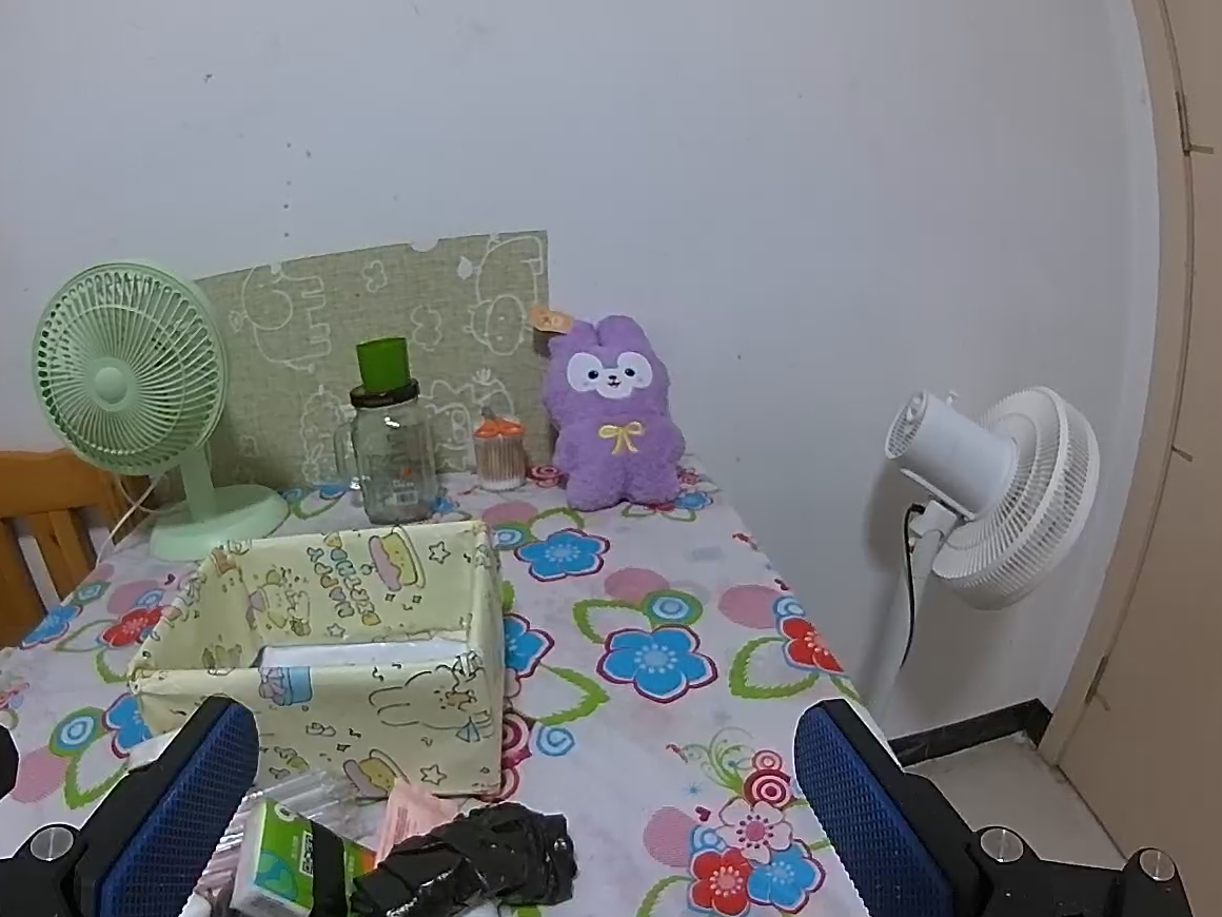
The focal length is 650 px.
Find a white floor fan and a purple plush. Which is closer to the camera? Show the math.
White floor fan: pixel (1012, 479), depth ≈ 59.8 cm
Purple plush: pixel (609, 384), depth ≈ 65.9 cm
Comparison: 59.8 < 65.9
Closer to the camera: white floor fan
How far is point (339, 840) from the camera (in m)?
0.265
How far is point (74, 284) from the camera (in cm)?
47.0
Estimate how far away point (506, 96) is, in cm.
61.8
